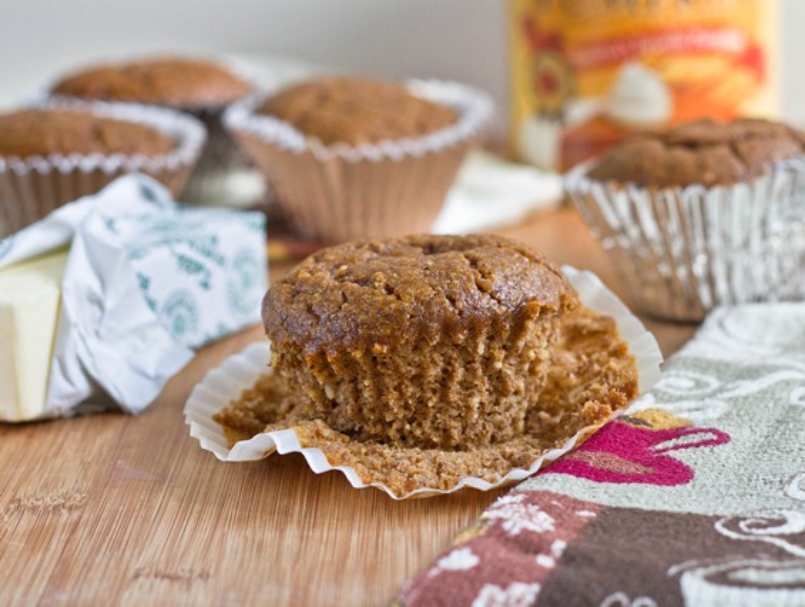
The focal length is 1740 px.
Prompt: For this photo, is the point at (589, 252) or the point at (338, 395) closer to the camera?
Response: Should be the point at (338, 395).

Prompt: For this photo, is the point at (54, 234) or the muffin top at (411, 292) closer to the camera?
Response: Should be the muffin top at (411, 292).

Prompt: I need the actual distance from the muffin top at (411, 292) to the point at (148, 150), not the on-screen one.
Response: I get 18.4 cm.

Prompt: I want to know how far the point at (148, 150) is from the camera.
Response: It's 52.5 cm away.

